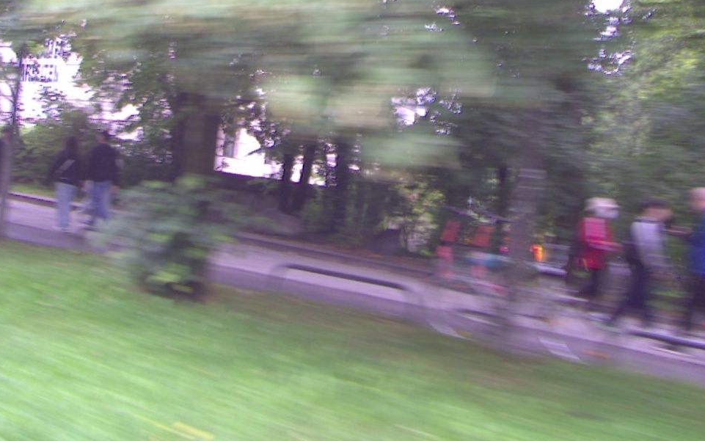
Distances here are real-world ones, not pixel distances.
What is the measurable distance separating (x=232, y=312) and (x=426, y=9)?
4362 mm

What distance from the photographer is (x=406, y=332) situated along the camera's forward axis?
6848 mm

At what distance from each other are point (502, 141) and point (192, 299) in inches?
246

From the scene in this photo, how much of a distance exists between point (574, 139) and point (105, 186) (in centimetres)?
834

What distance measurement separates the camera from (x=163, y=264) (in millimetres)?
6603

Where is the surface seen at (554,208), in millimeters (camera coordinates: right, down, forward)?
(3488, -195, 12520)

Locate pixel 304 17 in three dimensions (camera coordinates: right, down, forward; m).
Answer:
(-0.22, -0.90, 3.32)

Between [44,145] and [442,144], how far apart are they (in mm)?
19730

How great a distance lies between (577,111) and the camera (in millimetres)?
14125

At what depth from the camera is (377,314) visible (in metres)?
7.53

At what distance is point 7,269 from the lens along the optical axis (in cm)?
762

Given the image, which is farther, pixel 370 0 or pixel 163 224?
pixel 163 224

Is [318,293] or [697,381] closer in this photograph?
[697,381]

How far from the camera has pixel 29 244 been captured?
10.2m

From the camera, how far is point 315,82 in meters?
3.32

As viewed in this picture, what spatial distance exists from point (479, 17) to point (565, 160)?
8.27 metres

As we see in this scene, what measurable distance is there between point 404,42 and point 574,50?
1.17 metres

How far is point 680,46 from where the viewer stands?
479cm

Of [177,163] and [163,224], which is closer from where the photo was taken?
[163,224]

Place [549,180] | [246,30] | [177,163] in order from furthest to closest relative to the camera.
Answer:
[177,163]
[549,180]
[246,30]

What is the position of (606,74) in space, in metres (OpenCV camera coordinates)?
(1.31, -0.73, 3.75)

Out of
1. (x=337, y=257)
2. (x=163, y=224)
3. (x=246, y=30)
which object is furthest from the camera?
(x=337, y=257)

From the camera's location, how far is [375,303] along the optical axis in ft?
28.9
